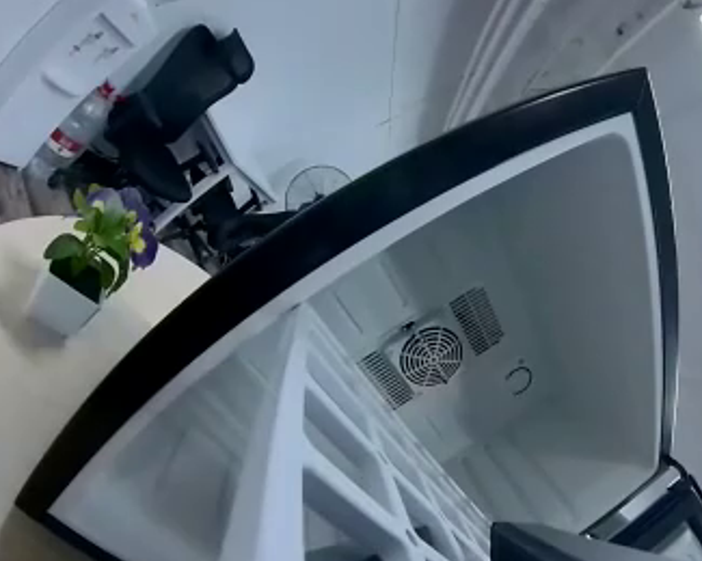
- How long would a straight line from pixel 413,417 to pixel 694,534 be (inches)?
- ~14.8 in.
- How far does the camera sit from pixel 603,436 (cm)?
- ~28.3 cm.
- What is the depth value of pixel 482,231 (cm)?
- ~34.9 cm.
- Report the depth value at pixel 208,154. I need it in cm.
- ~210.5 cm.
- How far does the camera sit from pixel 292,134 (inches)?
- ~117.3 in.
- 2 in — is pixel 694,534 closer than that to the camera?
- No.
